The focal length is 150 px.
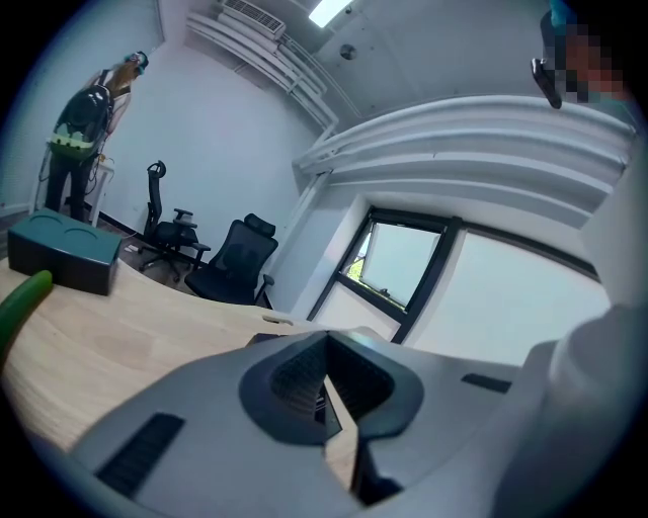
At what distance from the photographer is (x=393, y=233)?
4.892 ft

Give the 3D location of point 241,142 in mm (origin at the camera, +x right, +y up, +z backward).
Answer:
(-1033, 1445, -1492)

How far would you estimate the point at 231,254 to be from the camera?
123.9cm

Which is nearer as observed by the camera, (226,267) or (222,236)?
(226,267)

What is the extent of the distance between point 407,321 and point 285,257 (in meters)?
1.61

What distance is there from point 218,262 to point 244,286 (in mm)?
319

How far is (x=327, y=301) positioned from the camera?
1601mm

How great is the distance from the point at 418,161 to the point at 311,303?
160.6 cm

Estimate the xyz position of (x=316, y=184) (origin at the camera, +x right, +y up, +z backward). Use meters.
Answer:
(-0.104, 0.917, -1.792)

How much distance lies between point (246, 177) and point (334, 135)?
1.34m

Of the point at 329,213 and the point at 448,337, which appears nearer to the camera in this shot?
the point at 448,337

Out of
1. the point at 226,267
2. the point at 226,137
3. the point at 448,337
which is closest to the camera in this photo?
the point at 448,337

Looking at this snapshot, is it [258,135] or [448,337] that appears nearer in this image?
[448,337]

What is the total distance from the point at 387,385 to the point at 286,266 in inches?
74.84

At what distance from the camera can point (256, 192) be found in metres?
1.82

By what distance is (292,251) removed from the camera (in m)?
1.94

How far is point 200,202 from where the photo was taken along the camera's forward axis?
1.48 m

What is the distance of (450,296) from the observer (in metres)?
0.87

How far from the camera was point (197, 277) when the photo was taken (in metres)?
0.85

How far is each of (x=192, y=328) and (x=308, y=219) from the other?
1.88 metres

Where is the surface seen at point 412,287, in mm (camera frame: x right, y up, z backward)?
(779, -265, -1237)

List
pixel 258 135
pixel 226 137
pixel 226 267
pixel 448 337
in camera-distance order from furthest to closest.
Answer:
1. pixel 258 135
2. pixel 226 137
3. pixel 226 267
4. pixel 448 337

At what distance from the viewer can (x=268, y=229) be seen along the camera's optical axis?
150.2cm
